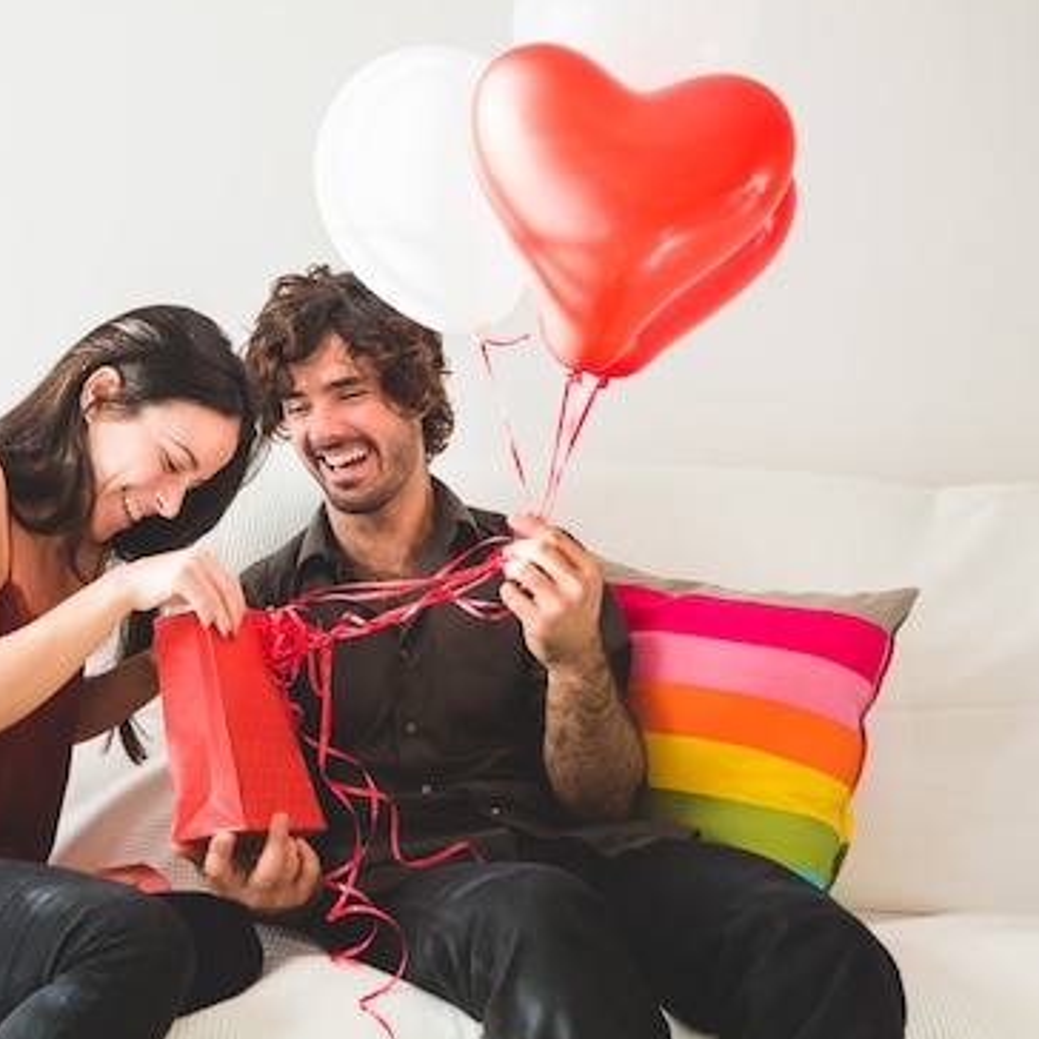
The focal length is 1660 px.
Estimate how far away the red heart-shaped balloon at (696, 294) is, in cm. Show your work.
Edge pixels: (603, 384), (798, 195)
Physical size ≈ 25.9 cm
Apparent size = √((798 - 603)² + (384 - 195)²) = 272 px
Depth = focal length · physical size / apparent size = 1660 · 25.9 / 272 = 158.1 cm
